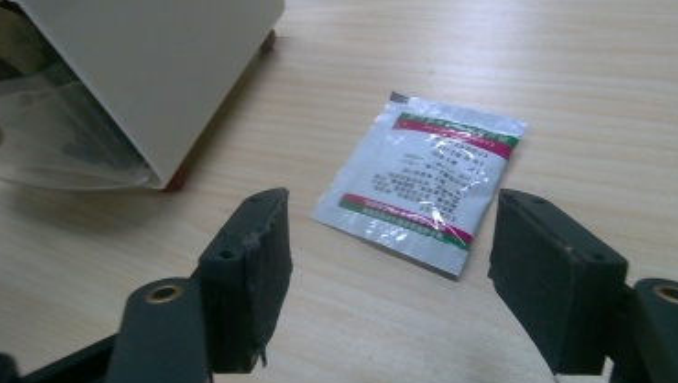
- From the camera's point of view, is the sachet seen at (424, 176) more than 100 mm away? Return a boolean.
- True
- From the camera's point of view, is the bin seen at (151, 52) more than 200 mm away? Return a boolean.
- False
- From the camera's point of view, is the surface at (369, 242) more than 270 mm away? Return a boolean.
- False
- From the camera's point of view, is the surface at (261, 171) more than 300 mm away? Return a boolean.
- False
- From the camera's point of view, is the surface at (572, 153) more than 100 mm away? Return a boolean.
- True
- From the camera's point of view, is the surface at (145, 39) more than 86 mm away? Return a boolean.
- True
